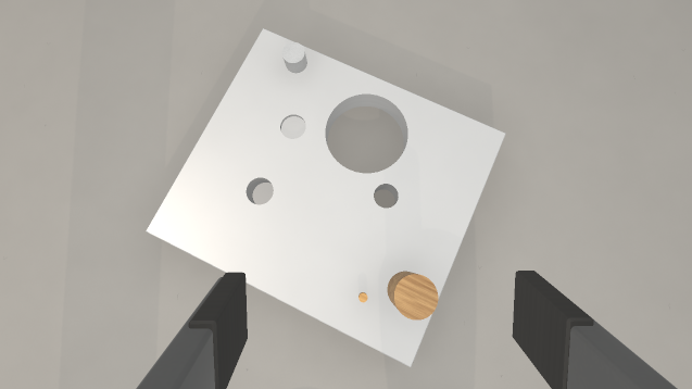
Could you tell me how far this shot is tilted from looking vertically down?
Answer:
9 degrees.
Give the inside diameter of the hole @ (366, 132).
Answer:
5 cm.
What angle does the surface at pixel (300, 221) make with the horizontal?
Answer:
0 degrees.
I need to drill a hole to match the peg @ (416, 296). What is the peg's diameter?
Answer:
2 cm.
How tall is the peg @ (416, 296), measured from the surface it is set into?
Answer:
4 cm.
